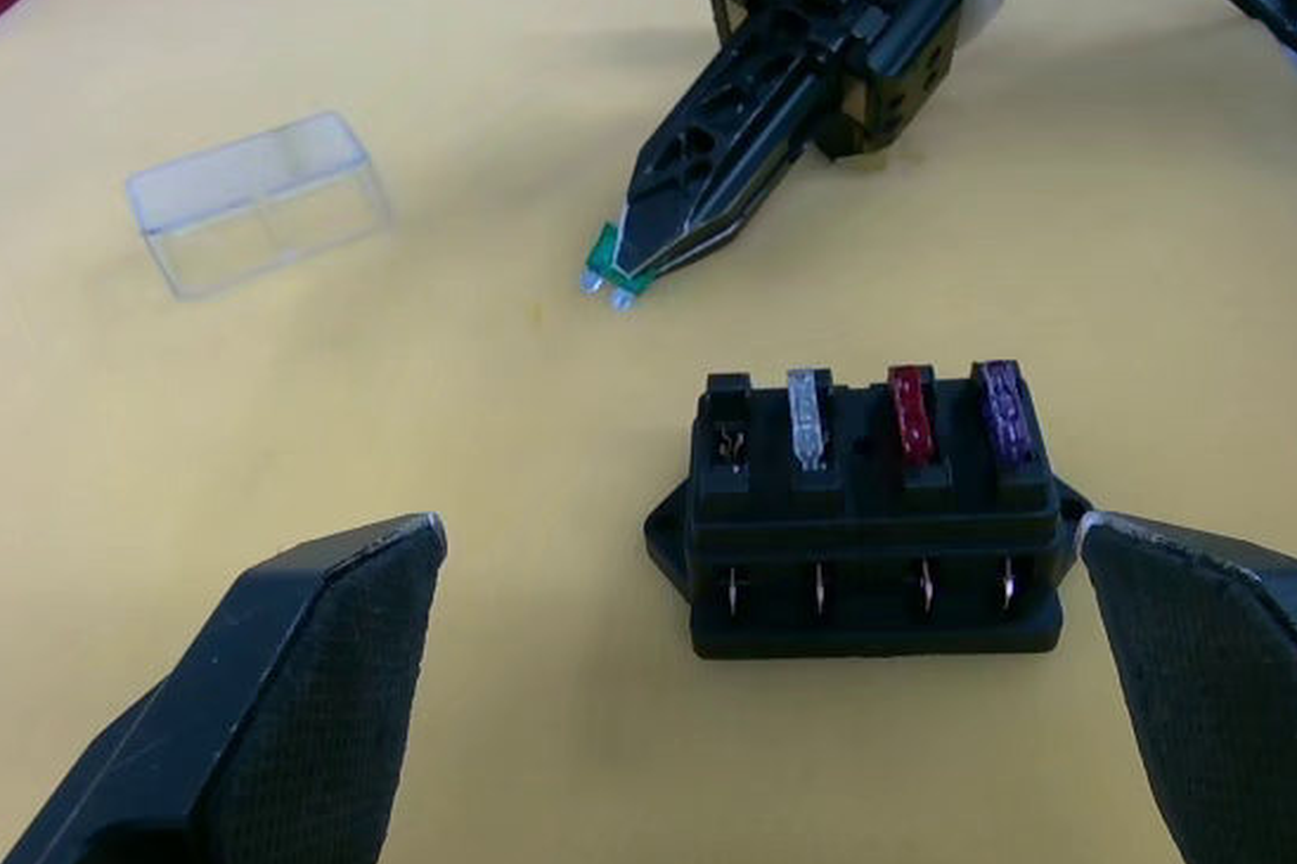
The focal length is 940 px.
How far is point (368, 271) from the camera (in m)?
0.24
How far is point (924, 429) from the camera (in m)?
0.15
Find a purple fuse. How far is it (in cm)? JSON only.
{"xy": [1009, 427], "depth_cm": 15.1}
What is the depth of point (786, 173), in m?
0.26
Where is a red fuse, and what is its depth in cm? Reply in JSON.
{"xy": [919, 443], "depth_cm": 15.0}
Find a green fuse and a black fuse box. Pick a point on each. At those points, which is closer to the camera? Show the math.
Green fuse: pixel (604, 271), depth ~ 23.2 cm
Black fuse box: pixel (881, 550), depth ~ 15.0 cm
Depths: 15.0 < 23.2
Closer to the camera: black fuse box
